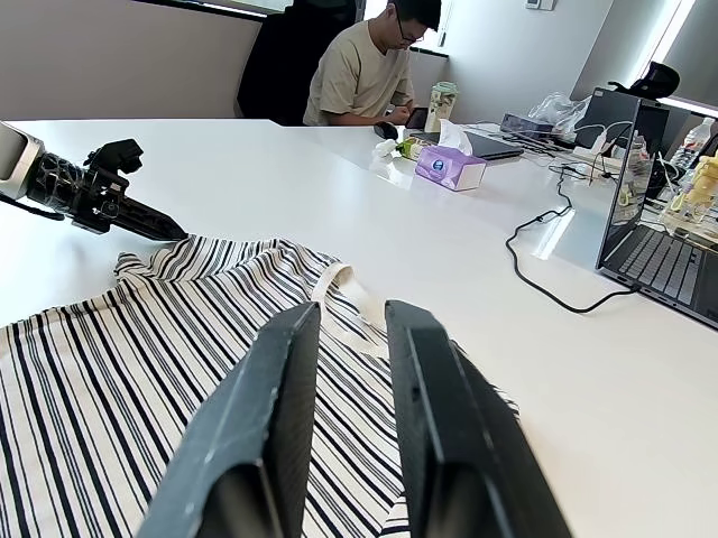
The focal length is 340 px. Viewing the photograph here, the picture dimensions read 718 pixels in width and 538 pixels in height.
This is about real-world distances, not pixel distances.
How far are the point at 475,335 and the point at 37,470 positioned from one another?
1.228 feet

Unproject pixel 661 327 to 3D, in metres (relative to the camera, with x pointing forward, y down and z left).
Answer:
(0.455, 0.053, -0.407)

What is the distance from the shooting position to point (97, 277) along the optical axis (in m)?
0.349

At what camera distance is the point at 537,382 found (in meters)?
0.340

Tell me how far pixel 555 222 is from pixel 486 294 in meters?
0.377

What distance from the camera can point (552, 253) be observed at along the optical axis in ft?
1.904

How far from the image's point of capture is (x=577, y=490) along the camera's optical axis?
259 millimetres

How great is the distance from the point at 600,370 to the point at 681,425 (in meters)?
0.081

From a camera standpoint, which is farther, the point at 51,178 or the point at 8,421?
the point at 51,178

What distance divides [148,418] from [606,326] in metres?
0.506

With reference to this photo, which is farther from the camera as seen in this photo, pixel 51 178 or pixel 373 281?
pixel 373 281

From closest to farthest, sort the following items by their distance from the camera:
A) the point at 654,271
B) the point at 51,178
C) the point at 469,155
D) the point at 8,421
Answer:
the point at 8,421, the point at 51,178, the point at 654,271, the point at 469,155

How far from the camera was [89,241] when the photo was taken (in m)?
0.393

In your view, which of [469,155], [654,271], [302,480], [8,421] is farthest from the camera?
[469,155]

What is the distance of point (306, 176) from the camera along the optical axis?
67.2 centimetres

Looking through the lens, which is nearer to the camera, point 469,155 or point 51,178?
point 51,178

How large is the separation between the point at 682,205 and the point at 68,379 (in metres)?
1.123

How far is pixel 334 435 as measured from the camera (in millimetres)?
259

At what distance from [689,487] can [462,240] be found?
1.285 feet

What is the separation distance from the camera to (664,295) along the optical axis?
0.514 m

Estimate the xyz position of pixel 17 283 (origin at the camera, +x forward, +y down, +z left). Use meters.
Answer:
(0.323, -0.005, 0.327)

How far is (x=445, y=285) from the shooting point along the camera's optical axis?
1.480ft

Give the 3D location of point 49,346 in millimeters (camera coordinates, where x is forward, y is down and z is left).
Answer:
(263, 46, 239)
